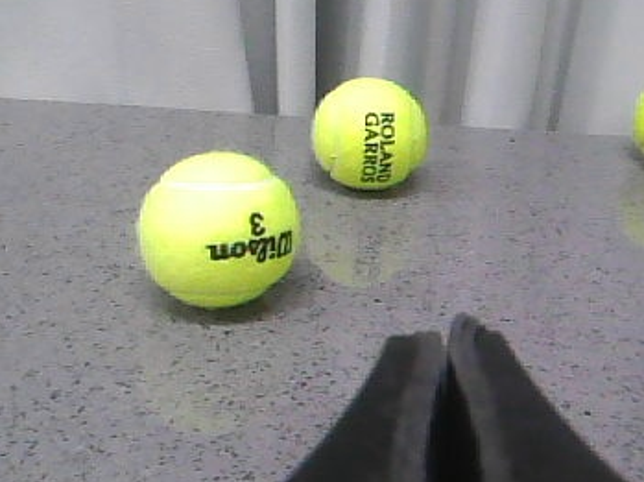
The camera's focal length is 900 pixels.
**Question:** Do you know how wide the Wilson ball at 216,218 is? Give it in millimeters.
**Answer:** Roughly 65 millimeters.

